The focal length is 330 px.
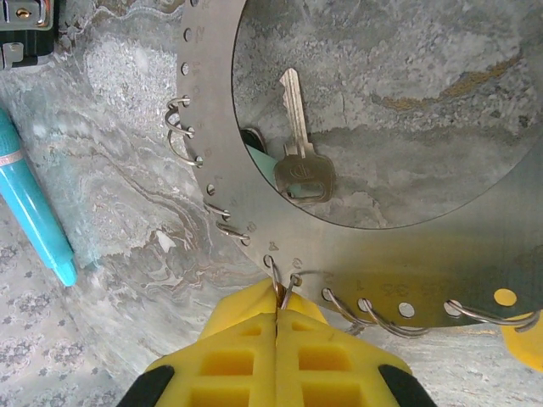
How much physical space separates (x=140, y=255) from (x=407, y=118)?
25.1 cm

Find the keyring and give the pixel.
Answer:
(407,264)

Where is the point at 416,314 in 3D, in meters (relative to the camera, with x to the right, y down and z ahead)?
(0.038, 0.029, 0.087)

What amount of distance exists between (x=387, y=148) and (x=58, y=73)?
0.791 feet

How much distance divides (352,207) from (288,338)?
0.233 feet

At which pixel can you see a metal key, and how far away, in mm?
(299, 165), 135 mm

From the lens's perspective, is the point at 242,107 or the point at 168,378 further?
the point at 242,107

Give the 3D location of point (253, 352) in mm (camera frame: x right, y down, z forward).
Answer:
(-4, 31, 70)

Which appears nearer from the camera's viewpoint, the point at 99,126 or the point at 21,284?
the point at 99,126

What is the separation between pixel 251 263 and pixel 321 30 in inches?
4.97

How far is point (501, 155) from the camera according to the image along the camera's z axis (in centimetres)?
9.4

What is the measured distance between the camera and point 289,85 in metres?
0.126

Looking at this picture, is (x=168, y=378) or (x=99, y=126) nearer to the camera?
(x=168, y=378)

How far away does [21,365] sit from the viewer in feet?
1.947

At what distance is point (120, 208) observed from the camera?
0.269 m

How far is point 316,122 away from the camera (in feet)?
0.413

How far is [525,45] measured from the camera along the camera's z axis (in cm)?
8.1

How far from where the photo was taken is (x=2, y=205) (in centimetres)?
56.5

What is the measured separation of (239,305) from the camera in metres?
0.113
